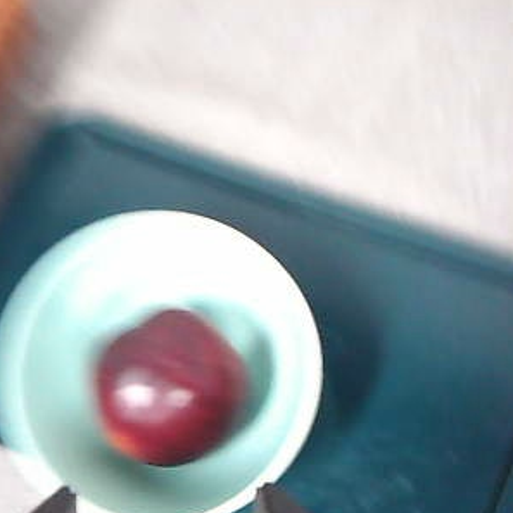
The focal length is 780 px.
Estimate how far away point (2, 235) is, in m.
0.387
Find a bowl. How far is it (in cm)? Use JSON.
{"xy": [49, 315], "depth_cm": 31.7}
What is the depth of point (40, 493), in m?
0.350
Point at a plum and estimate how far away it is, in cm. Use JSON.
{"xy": [170, 387], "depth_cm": 28.5}
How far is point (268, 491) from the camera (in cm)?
11.9
